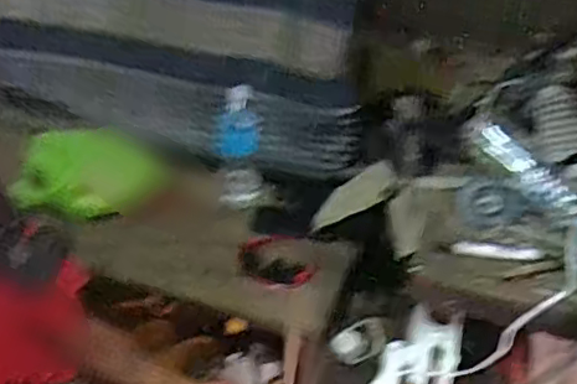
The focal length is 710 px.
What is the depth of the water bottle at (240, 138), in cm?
140.2
